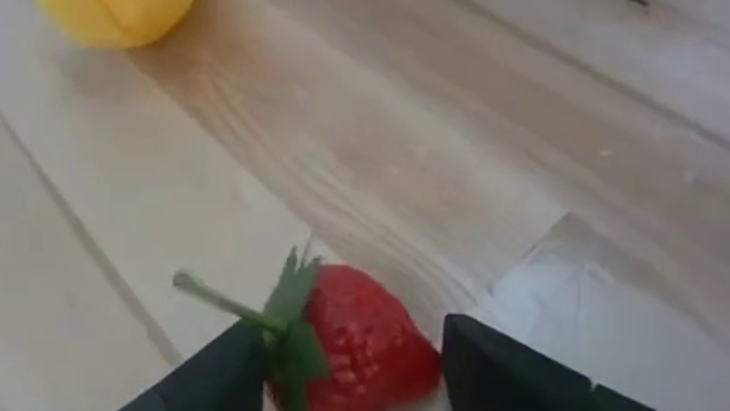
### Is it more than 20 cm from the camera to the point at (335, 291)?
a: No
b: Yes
a

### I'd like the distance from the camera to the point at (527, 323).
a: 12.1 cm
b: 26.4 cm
a

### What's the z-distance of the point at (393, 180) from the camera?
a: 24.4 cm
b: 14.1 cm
b

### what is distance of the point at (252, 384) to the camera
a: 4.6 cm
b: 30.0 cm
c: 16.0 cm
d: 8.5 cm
d

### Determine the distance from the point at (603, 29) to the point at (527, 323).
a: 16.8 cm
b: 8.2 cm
b

